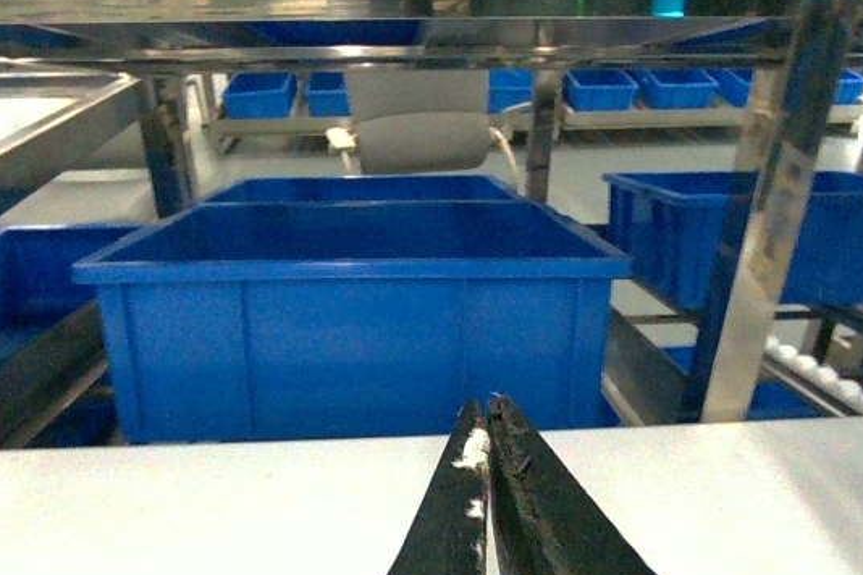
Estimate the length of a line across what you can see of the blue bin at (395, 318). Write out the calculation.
Real size ≈ 43.1 cm
Endpoints: (103, 325), (606, 314)
Apparent size = √((606 − 103)² + (325 − 314)²) = 503 px
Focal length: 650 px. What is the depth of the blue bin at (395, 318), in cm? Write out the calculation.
Depth = focal length × real size ÷ apparent size = 650 × 43.1 ÷ 503 = 55.7 cm
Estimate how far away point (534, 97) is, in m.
1.109
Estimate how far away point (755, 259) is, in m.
0.467
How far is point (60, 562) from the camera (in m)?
0.414
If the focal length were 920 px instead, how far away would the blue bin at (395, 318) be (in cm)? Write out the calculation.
Depth = focal length × real size ÷ apparent size = 920 × 43.1 ÷ 503 = 78.8 cm
